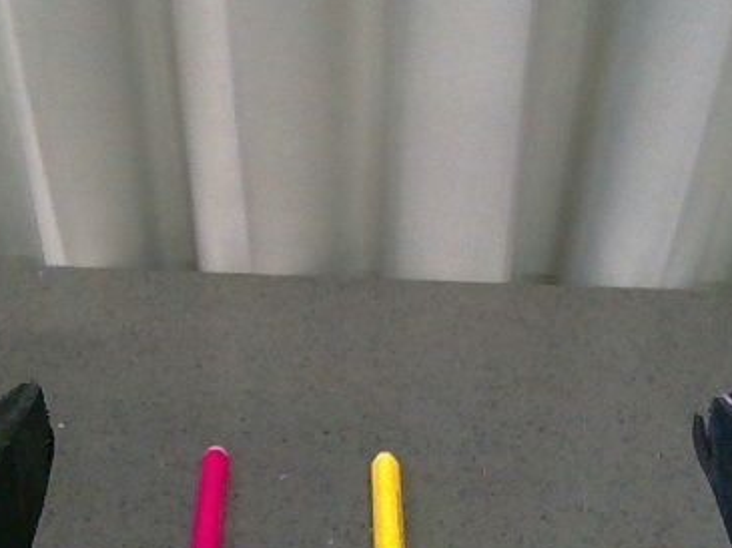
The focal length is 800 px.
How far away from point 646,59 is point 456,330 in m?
0.23

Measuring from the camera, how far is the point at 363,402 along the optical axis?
0.53 m

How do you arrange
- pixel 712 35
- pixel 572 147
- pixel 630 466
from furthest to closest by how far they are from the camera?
pixel 572 147 > pixel 712 35 > pixel 630 466

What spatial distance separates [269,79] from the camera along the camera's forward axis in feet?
1.85

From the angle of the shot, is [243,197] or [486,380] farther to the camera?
[243,197]

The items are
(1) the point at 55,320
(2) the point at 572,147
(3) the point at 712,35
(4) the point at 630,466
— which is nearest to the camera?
(4) the point at 630,466

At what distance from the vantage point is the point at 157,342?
22.60 inches

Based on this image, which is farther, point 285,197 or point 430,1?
point 285,197

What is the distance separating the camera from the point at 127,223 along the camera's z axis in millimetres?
662

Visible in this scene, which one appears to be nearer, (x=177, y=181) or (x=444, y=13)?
(x=444, y=13)

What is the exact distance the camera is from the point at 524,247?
0.67 metres

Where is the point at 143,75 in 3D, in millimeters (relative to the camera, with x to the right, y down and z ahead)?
(-172, -154, 599)

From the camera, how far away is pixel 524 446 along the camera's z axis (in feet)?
1.65

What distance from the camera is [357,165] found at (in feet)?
2.11

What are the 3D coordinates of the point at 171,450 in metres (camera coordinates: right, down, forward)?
(-0.119, 0.107, 0.485)

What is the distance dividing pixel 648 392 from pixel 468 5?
285 mm

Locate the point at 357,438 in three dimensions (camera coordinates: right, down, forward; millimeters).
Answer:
(-6, 101, 500)

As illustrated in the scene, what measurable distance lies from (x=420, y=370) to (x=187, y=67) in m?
0.27

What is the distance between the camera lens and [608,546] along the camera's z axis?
0.44m

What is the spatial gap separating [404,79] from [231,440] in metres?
0.28

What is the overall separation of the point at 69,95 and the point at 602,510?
453 millimetres

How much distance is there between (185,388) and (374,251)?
227mm

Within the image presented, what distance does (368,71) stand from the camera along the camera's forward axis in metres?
0.60
